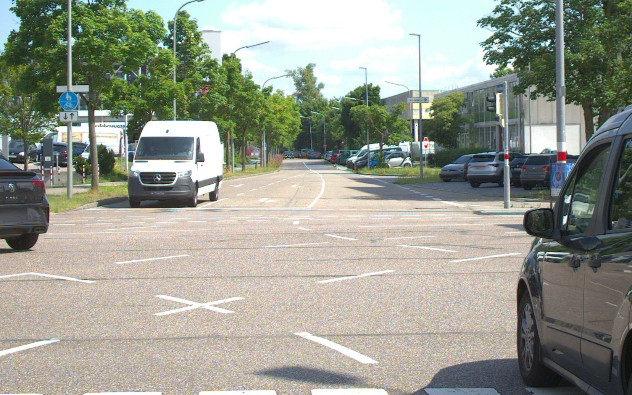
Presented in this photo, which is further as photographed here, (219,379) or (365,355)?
(365,355)

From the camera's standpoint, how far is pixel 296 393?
8293mm

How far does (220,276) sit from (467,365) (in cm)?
631

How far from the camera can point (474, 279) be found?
14849 millimetres

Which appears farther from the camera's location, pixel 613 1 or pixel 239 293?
pixel 613 1

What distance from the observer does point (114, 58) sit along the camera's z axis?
138ft

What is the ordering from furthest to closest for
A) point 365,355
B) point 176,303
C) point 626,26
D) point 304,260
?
point 626,26
point 304,260
point 176,303
point 365,355

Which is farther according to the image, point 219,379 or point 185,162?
point 185,162

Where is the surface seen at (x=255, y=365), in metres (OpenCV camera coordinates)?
(-0.43, 1.18, 9.30)

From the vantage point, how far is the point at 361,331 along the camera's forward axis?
10833mm

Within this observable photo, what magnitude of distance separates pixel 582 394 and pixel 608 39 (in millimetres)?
36161

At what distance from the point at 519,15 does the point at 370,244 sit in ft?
89.3

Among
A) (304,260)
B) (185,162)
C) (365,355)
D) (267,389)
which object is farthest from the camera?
(185,162)

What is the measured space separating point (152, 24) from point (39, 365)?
3604 centimetres

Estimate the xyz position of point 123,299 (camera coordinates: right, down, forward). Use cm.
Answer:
(-193, 102, 1316)

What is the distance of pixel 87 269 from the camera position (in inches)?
634

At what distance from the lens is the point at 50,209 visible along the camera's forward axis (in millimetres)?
18492

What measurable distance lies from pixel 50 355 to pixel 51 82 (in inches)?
1373

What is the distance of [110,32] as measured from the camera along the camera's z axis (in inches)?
1668

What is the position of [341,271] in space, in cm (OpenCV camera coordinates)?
(31, 88, 1572)

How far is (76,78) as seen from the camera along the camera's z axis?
45.1m

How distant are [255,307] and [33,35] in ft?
111

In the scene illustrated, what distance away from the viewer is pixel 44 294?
1356 cm
